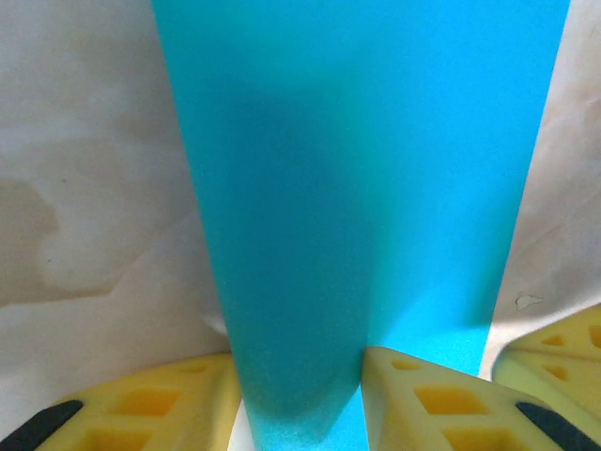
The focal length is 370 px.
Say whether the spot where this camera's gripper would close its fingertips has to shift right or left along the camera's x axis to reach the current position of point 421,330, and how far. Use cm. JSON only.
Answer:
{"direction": "right", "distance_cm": 3.7}

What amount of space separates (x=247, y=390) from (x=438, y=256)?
6.0 centimetres

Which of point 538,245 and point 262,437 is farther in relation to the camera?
point 538,245

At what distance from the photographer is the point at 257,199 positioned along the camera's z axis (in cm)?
7.0

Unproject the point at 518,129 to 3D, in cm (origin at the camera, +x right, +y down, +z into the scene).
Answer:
(5.7, -2.5, 9.2)

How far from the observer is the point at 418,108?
0.076 m

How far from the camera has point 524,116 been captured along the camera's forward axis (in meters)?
0.091

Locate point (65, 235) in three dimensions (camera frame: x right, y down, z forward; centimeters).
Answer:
(-3.9, 0.1, 6.2)

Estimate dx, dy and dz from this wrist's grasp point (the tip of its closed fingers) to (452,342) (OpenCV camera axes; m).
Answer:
(0.051, 0.003, 0.026)

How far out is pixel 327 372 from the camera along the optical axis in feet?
0.311

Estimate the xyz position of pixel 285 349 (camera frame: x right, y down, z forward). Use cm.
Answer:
(-0.2, 2.8, 8.6)

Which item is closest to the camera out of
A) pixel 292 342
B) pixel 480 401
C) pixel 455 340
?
pixel 480 401

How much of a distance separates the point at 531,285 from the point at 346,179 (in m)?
0.096

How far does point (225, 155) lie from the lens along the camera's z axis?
6.4cm

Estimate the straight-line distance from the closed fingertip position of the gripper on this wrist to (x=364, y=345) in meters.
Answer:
0.019

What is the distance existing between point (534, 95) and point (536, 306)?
0.086 metres

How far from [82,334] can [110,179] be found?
3.2 cm

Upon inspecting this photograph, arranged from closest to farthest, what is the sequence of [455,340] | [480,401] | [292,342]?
[480,401] → [292,342] → [455,340]

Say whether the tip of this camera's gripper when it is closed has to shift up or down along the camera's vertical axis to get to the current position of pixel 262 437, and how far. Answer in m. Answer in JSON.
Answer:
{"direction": "down", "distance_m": 0.022}

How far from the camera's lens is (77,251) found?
0.064 m

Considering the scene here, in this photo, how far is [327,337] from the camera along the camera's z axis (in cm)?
9.0

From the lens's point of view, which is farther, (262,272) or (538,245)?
(538,245)

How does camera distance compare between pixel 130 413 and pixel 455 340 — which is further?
pixel 455 340

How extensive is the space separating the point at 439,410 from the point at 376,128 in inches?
2.27

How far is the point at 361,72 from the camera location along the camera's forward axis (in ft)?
0.222

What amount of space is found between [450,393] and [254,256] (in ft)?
0.154

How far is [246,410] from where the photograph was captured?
94 mm
